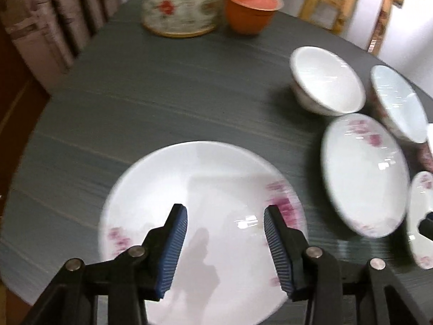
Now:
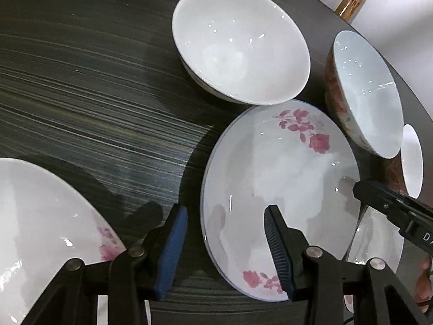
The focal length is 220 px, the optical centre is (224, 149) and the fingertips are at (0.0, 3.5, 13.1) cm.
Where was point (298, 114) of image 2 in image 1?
[358, 122]
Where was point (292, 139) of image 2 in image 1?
[358, 139]
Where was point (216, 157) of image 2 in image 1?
[324, 150]
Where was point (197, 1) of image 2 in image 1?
[298, 57]
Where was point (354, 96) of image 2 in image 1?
[390, 110]
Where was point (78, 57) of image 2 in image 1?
[219, 89]
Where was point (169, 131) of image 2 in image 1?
[292, 136]
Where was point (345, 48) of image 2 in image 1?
[379, 77]
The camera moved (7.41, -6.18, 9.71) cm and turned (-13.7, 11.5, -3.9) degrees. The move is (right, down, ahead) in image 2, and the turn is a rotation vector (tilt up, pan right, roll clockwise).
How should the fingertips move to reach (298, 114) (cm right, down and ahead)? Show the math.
Match in image 1: (358, 122)
Lens distortion: significant, but it mostly cancels in the depth
With the camera's turn undone = (358, 122) rotated by (13.7, -11.5, 3.9) degrees = (312, 79)
Shift in y = 79 - 114 = -35 px
Pixels from centre = 79 - 149 = -70 px
Depth = (focal length * move down - pixels from centre * move ahead) / shift = (220 * (-6.18) - (-70) * 9.71) / (-35) = (-1359.6 - (-679.7)) / (-35) = -679.9 / (-35) = 19.4 cm
Right of the camera ~ 6.8 cm
Down from the camera ~ -3.3 cm
From the fingertips = (right, down, depth) - fingertips = (6.8, -3.3, 19.4) - (0.0, 3.5, 13.1) = (6.8, -6.8, 6.3) cm
Between the fingers? no
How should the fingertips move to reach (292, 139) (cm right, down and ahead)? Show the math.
Match in image 1: (358, 139)
Lens distortion: significant, but it mostly cancels in the depth
With the camera's turn undone = (358, 139) rotated by (13.7, -11.5, 3.9) degrees = (309, 95)
Shift in y = 95 - 139 = -44 px
Pixels from centre = 95 - 149 = -54 px
Depth = (focal length * move down - pixels from centre * move ahead) / shift = (220 * (-6.18) - (-54) * 9.71) / (-44) = (-1359.6 - (-524.34)) / (-44) = -835.26 / (-44) = 19.0 cm
Right of the camera ~ 6.1 cm
Down from the camera ~ -0.9 cm
From the fingertips = (right, down, depth) - fingertips = (6.1, -0.9, 19.0) - (0.0, 3.5, 13.1) = (6.1, -4.4, 5.9) cm
Between the fingers? no
